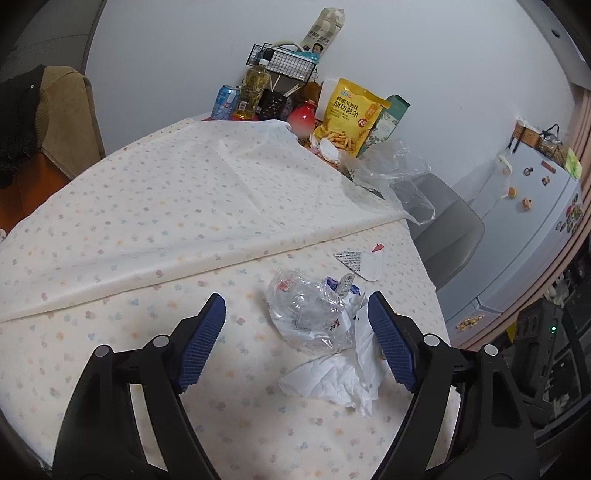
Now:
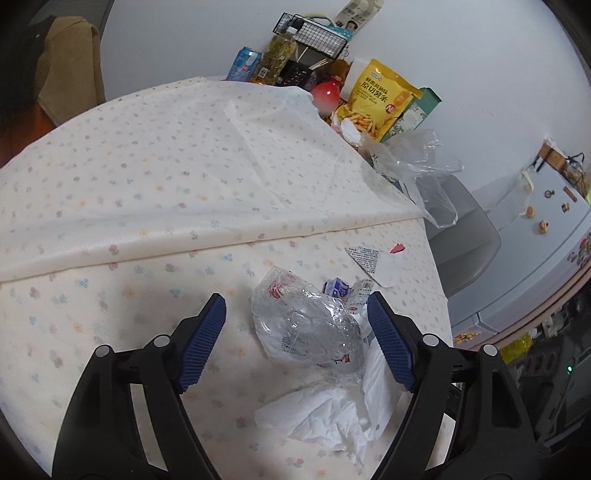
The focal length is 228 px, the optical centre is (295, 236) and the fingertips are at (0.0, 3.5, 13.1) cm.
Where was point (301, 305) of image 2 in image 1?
[301, 290]
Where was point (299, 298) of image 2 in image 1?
[299, 285]
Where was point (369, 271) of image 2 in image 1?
[355, 269]
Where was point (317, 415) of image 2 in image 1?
[326, 379]
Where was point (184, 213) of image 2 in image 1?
[206, 241]
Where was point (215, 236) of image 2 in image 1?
[233, 256]
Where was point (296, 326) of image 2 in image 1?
[300, 307]
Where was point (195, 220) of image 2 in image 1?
[216, 246]
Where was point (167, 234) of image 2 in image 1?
[198, 258]
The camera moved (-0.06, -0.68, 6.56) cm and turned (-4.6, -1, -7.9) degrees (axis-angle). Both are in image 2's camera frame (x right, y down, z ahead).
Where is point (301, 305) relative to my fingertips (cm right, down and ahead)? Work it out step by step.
Same point in image 1: (301, 290)
Lens distortion: small
Without the rotation = (301, 290) rotated by (4.6, 1, 7.9) degrees = (299, 272)
Shift in y = 272 - 305 = -33 px
Pixels from centre = 272 - 236 = 36 px
Depth = (focal length * move down - pixels from centre * move ahead) / shift = (228 * (-0.68) - 36 * 6.56) / (-33) = (-155.04 - 236.16) / (-33) = -391.2 / (-33) = 11.9 cm
Right of the camera = (x - centre x) * depth / focal length = (301 - 295) * 11.9 / 228 = 0.3 cm
Down from the camera = (y - centre y) * depth / focal length = (305 - 236) * 11.9 / 228 = 3.6 cm
Offset = (right, down, depth) - fingertips = (0.3, 3.6, 11.9) - (0.0, 3.5, 13.1) = (0.3, 0.1, -1.2) cm
Is that point where the fingertips would close? yes
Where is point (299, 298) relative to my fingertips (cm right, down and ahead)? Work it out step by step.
Same point in image 1: (299, 285)
Lens distortion: small
Without the rotation = (299, 285) rotated by (4.6, 1, 7.9) degrees = (297, 267)
Shift in y = 267 - 298 = -31 px
Pixels from centre = 267 - 236 = 31 px
Depth = (focal length * move down - pixels from centre * move ahead) / shift = (228 * (-0.68) - 31 * 6.56) / (-31) = (-155.04 - 203.36) / (-31) = -358.4 / (-31) = 11.6 cm
Right of the camera = (x - centre x) * depth / focal length = (299 - 295) * 11.6 / 228 = 0.2 cm
Down from the camera = (y - centre y) * depth / focal length = (298 - 236) * 11.6 / 228 = 3.2 cm
Offset = (right, down, depth) - fingertips = (0.2, 3.2, 11.6) - (0.0, 3.5, 13.1) = (0.2, -0.3, -1.5) cm
Is that point where the fingertips would close? yes
